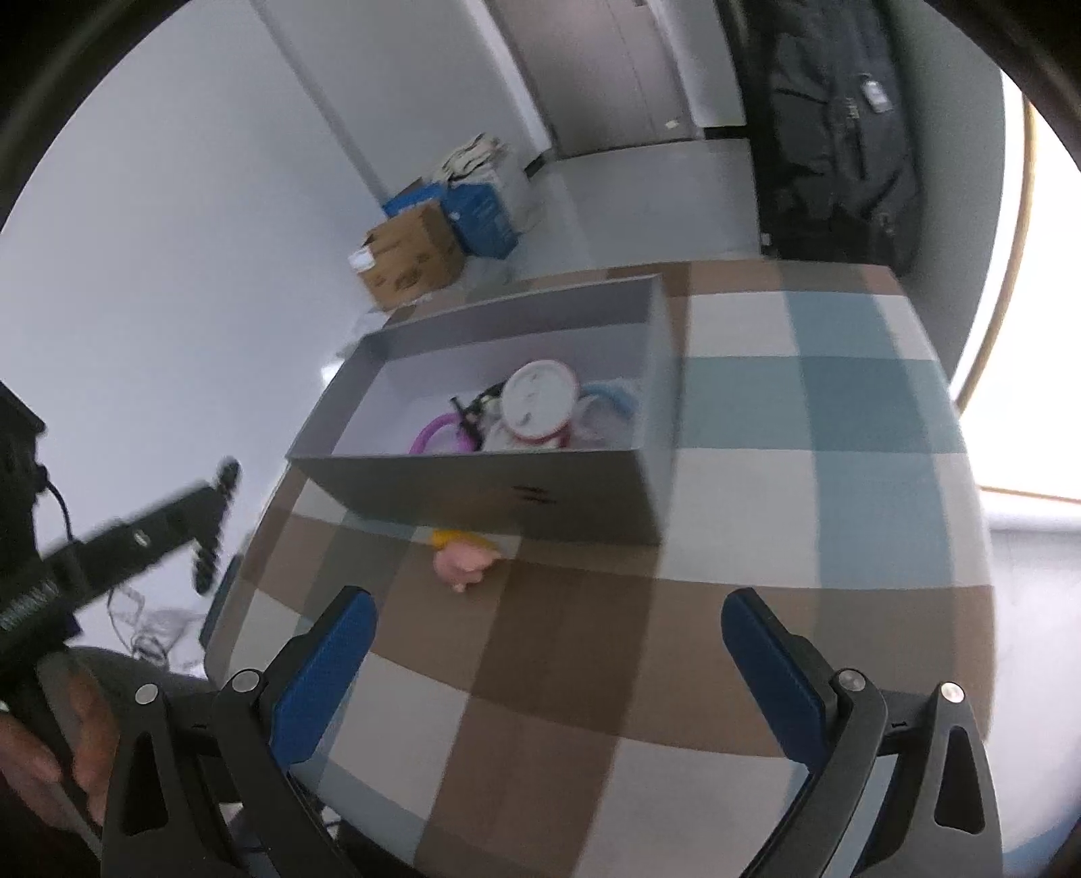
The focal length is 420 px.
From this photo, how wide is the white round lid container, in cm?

The estimated width of the white round lid container is 4.1 cm.

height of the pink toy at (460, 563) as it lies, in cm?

As it sits, the pink toy at (460, 563) is 2.2 cm tall.

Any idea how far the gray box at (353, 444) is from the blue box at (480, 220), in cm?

The distance from the gray box at (353, 444) to the blue box at (480, 220) is 124.2 cm.

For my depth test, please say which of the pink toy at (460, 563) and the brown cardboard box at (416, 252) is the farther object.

In terms of distance to the camera, between the pink toy at (460, 563) and the brown cardboard box at (416, 252) the larger belongs to the brown cardboard box.

